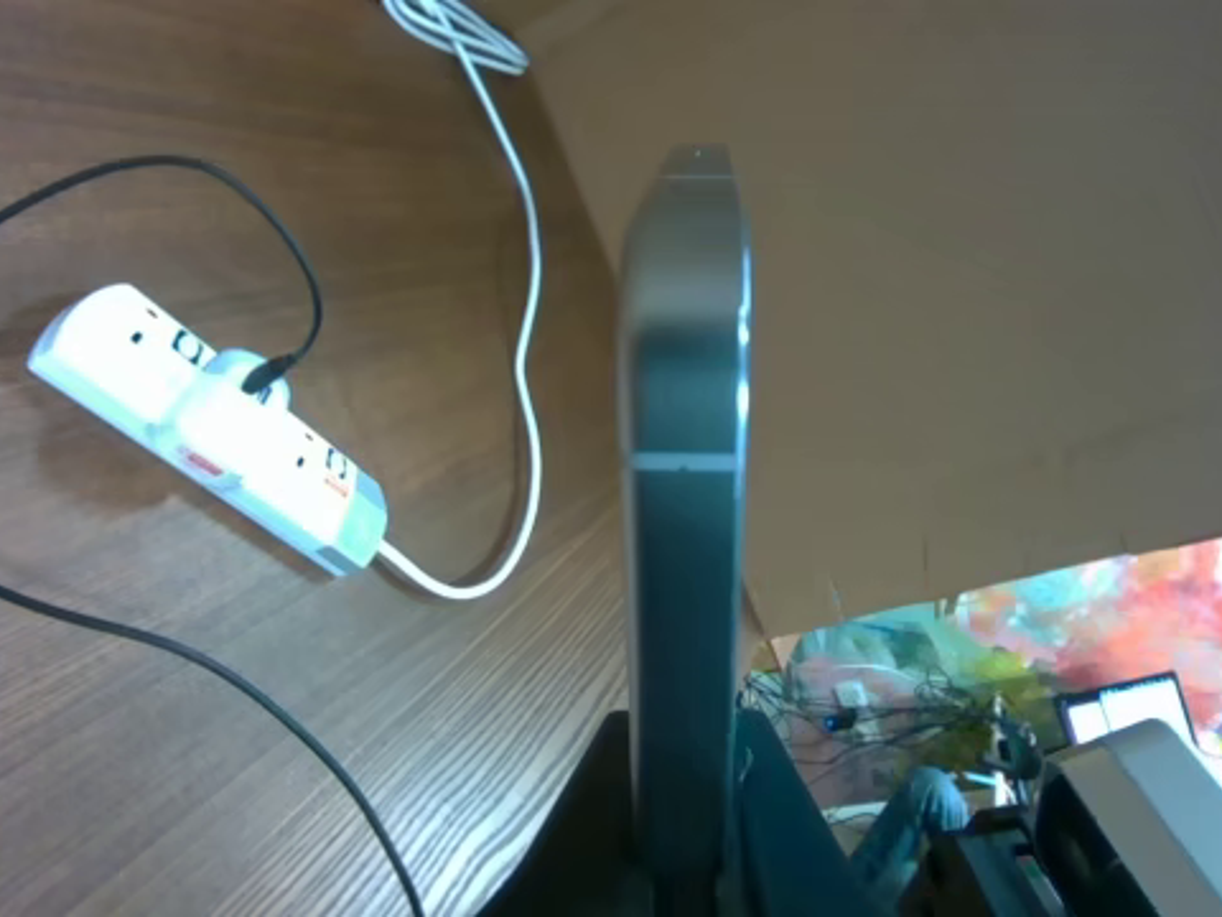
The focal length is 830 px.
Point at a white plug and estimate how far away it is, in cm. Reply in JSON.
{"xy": [120, 357], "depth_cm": 40.8}
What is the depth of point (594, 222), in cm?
95.2
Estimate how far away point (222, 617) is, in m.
0.444
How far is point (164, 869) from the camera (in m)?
0.385
